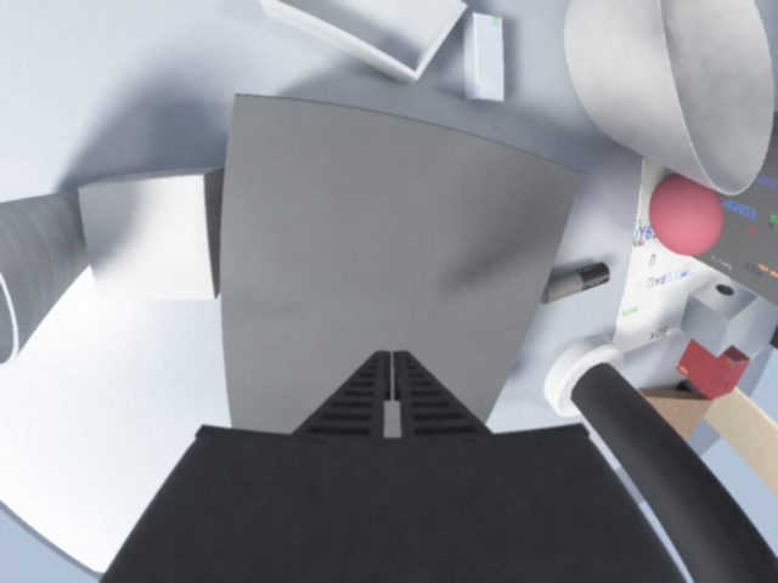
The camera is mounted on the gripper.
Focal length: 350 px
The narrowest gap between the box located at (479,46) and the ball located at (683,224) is 15.4 cm.
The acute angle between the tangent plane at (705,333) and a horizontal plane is 90 degrees.
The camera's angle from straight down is 28 degrees.
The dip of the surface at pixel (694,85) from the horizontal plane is 77 degrees.
